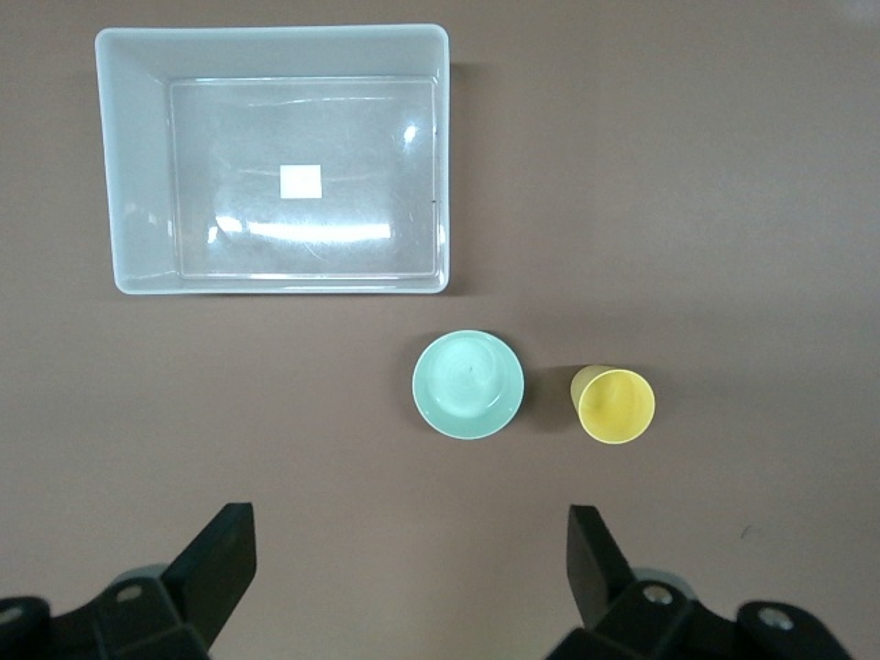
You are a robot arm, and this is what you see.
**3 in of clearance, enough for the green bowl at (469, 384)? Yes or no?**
No.

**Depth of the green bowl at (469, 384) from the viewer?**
24.3 in.

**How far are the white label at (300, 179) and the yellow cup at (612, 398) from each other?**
16.5 in.

